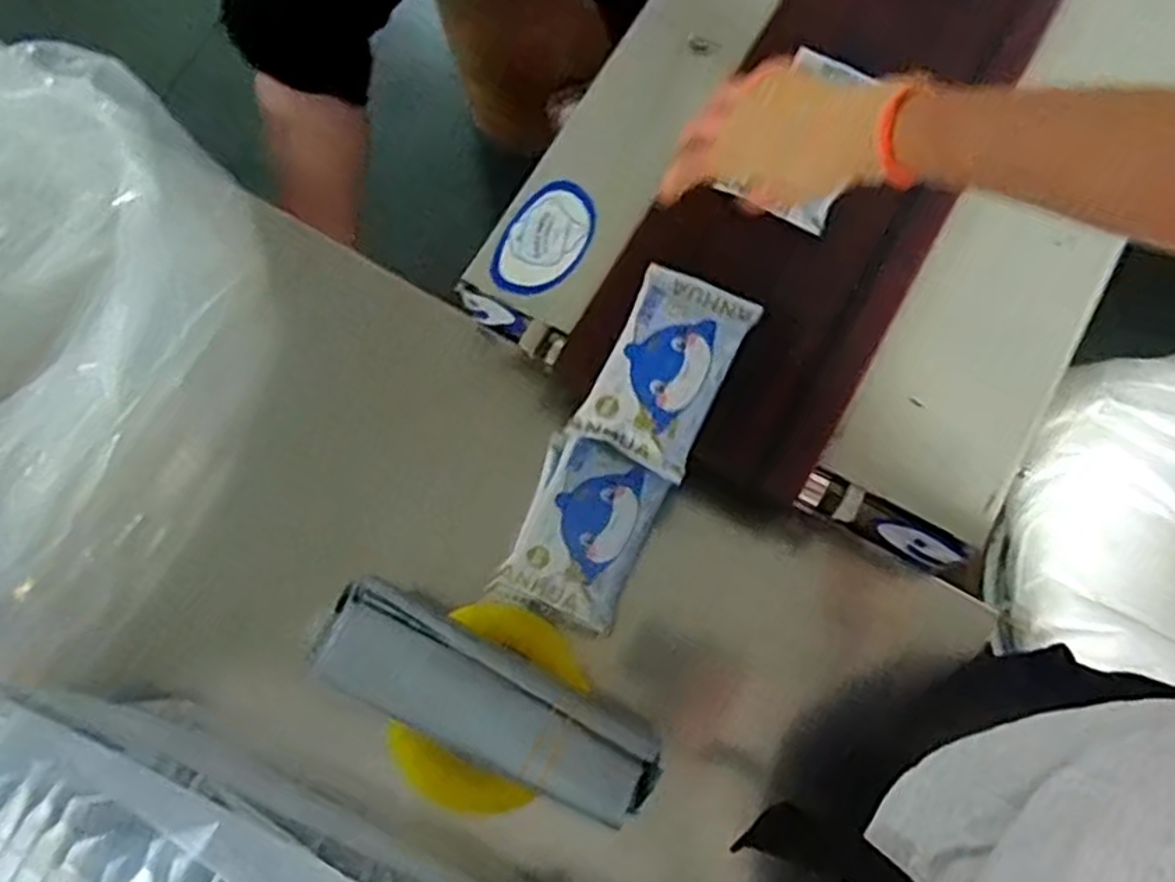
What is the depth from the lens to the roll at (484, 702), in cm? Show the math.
Edges: (328, 615), (653, 791)
Real span across the view ≈ 24.6 cm
Span in pixels = √((653 − 328)² + (791 − 615)²) = 370 px
Focal length ≈ 820 px
Distance from the camera = focal length × real span / span in pixels = 820 × 24.6 / 370 = 54.5 cm
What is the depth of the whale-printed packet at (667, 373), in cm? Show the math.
Edges: (709, 284), (623, 454)
Real span across the view ≈ 13.5 cm
Span in pixels = √((709 − 623)² + (454 − 284)²) = 191 px
Distance from the camera = focal length × real span / span in pixels = 820 × 13.5 / 191 = 58.0 cm
